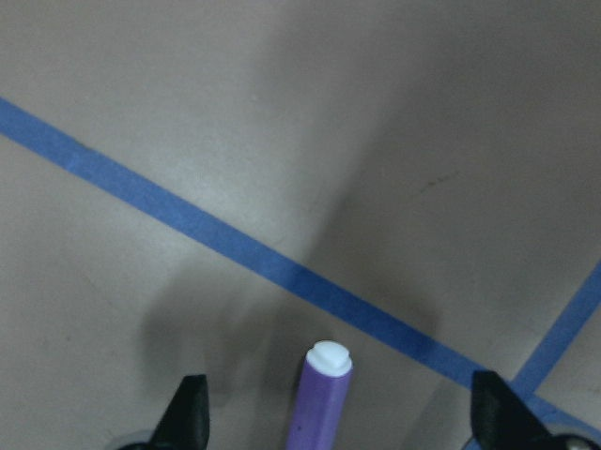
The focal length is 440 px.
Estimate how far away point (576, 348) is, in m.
0.155
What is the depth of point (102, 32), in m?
0.127
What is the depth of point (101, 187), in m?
0.136
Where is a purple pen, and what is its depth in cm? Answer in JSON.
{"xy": [329, 365], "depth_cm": 14.1}
